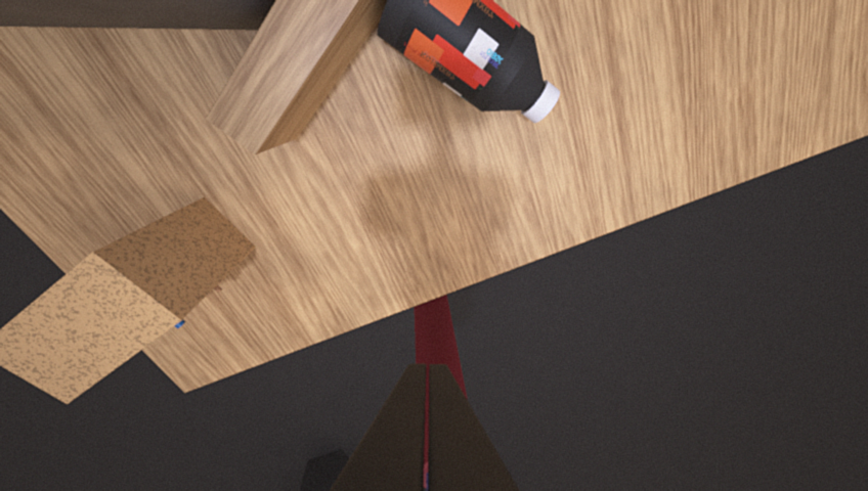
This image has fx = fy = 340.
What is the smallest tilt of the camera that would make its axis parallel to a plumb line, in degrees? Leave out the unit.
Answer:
24
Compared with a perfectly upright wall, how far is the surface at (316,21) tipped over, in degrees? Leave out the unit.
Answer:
90
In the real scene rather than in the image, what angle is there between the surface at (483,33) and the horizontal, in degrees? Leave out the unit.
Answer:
11
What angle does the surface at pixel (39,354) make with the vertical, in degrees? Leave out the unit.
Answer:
90
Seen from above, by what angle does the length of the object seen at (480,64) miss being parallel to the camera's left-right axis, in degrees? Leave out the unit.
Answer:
33
